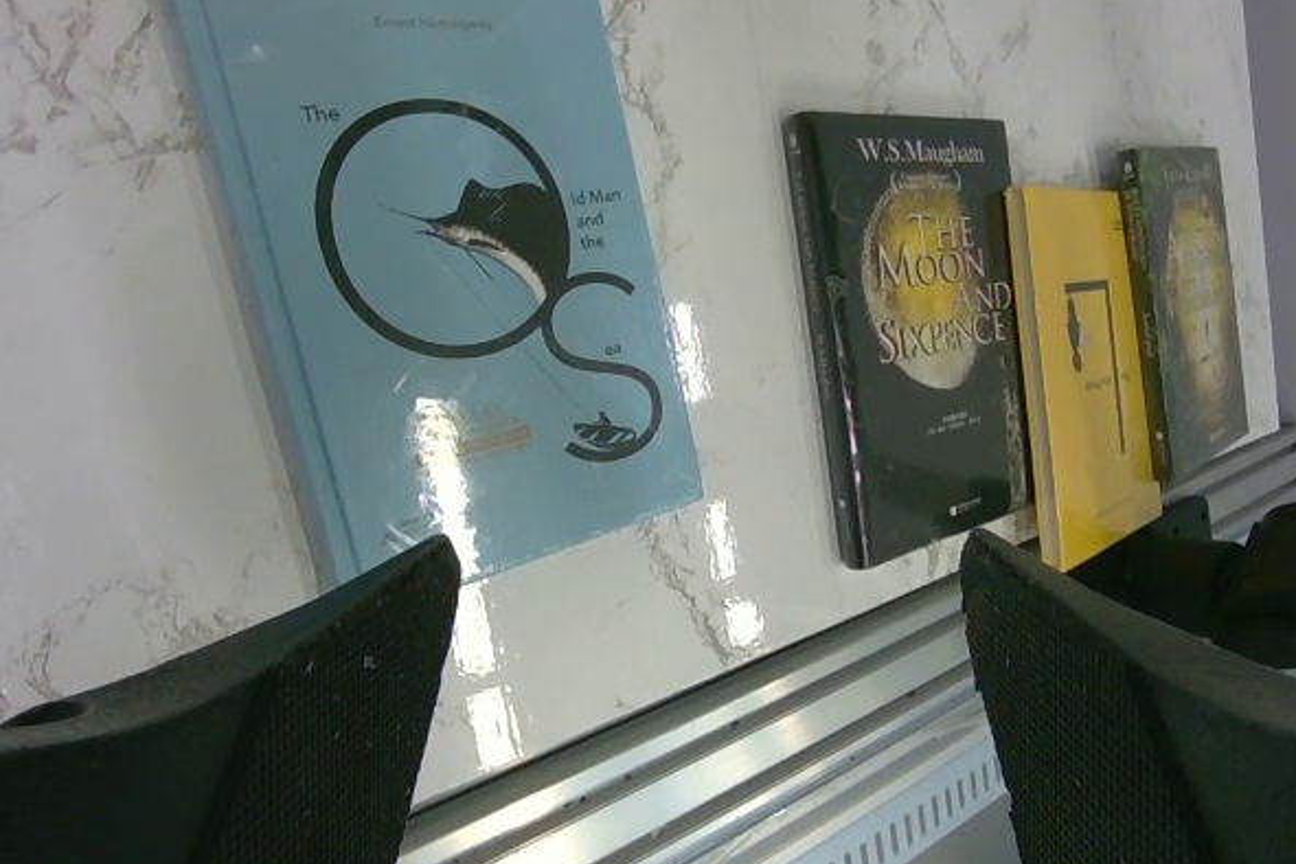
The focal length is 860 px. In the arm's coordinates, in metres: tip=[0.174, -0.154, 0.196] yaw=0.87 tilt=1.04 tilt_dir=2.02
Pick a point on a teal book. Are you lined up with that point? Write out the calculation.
Teal book: pixel (417, 137)
Spot straight below the gripper: (415, 505)
Gap right in the image ≈ -0.001 m
Gap up in the image ≈ 0.127 m
Image right, in the arm's axes = (cos(yaw), sin(yaw)) = (cos(0.87), sin(0.87)) = (0.645, 0.764)
Image up, in the arm's axes = (-sin(yaw), cos(yaw)) = (-0.764, 0.645)
Move = gap right * image right + gap up * image up = -0.001 * (0.645, 0.764) + 0.127 * (-0.764, 0.645) = (-0.098, 0.081) m
Goal = tip + move = (0.174, -0.154) + (-0.098, 0.081) = (0.076, -0.073) m
Distance to move = sqrt((-0.098)^2 + 0.081^2) = 0.127 m
Lined up (within 0.02 m)? 0.127 >= 0.02, so no
